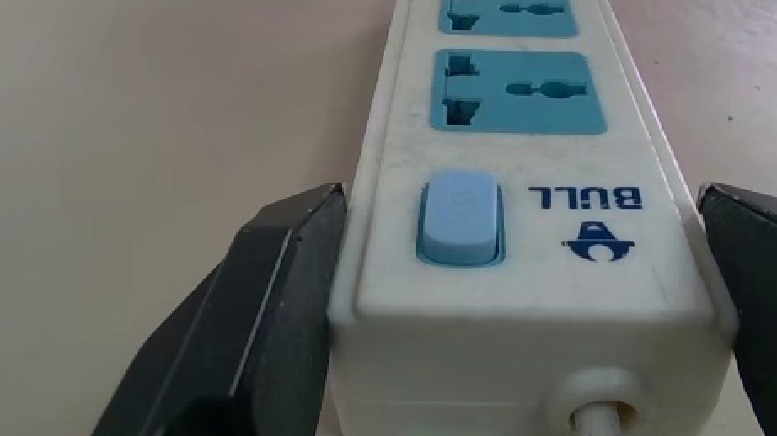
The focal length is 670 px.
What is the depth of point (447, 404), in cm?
9.4
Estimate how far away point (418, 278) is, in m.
0.09
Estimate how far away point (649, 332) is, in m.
0.08
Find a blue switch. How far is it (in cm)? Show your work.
Location: (459, 219)
Edge pixels: (418, 218), (501, 218)
Apparent span = 501 - 418 = 83 px
Physical span ≈ 1.2 cm
Depth = focal length * physical span / apparent span = 670 * 1.2 / 83 = 9.7 cm
